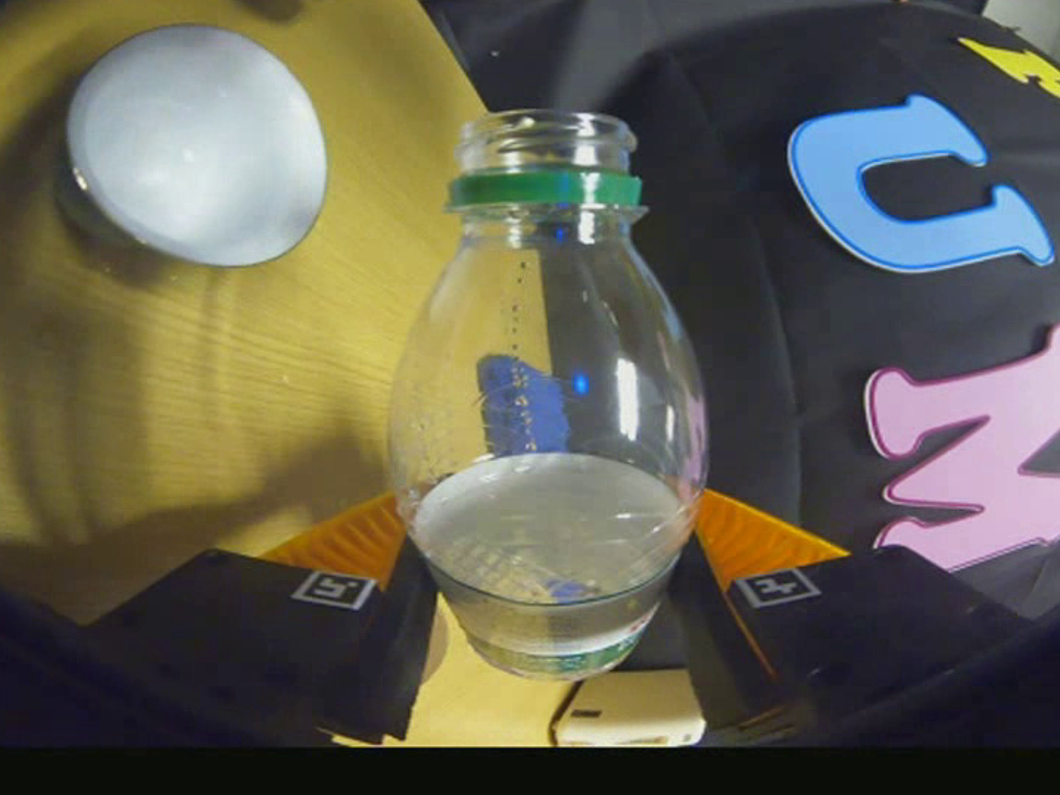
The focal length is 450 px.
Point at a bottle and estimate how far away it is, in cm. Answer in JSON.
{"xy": [543, 390], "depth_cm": 7.8}
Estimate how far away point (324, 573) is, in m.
0.072
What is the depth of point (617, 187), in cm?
8.0
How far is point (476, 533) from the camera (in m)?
0.081
